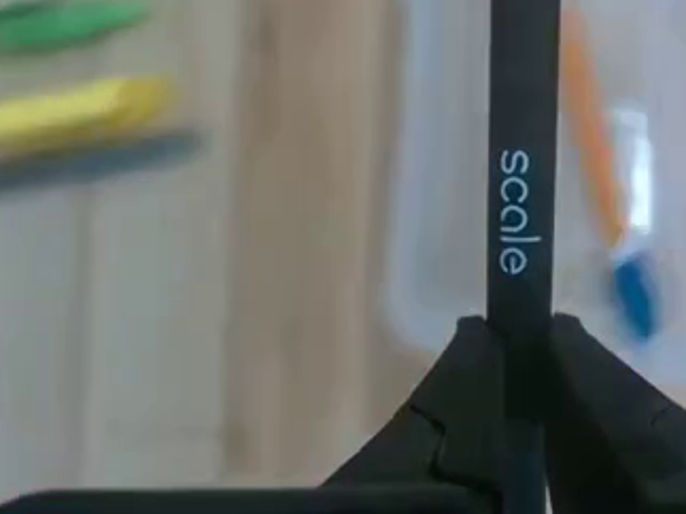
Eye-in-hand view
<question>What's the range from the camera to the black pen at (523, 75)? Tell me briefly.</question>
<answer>The black pen at (523, 75) sits about 3.5 inches away.</answer>
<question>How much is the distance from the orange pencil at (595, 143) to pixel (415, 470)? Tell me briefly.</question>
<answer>6.8 inches or so.</answer>
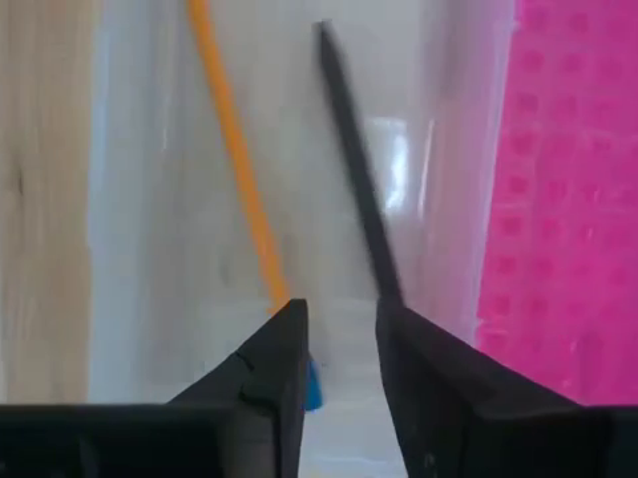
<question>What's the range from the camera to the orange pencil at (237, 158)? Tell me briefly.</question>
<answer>The orange pencil at (237, 158) sits about 6.7 inches away.</answer>
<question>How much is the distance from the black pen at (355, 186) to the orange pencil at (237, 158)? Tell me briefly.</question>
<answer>1.9 inches or so.</answer>
